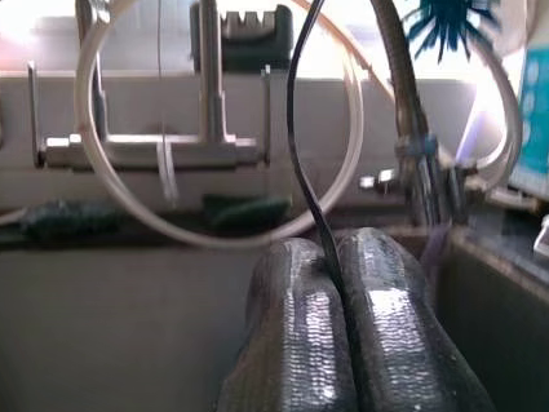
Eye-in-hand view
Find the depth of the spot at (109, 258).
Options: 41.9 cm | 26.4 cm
41.9 cm

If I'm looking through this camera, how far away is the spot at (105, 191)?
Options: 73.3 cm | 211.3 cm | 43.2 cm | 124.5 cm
43.2 cm

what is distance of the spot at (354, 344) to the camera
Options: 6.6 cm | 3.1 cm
6.6 cm

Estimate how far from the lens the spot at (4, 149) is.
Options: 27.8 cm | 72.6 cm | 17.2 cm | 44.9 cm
44.9 cm

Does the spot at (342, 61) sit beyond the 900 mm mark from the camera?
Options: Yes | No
No

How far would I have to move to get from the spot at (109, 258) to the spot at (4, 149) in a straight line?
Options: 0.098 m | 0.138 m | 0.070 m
0.138 m

